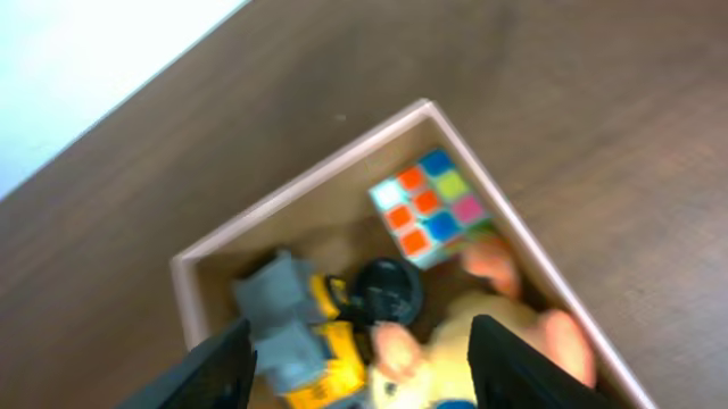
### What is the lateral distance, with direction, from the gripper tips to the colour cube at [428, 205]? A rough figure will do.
4 cm right

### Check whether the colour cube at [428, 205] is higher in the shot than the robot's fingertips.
yes

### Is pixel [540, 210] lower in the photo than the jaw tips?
no

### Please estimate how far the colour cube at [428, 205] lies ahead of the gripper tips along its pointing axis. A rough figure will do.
14 cm

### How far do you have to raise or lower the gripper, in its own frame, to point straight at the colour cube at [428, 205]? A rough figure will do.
3 cm down

